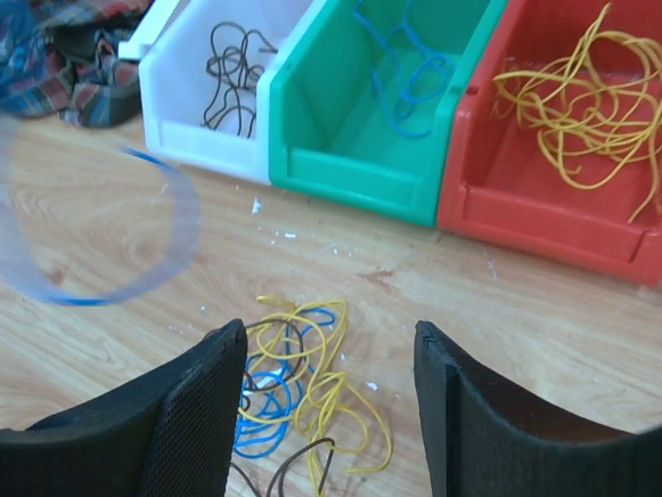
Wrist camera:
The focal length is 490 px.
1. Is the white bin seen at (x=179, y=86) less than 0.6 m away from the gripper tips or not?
Yes
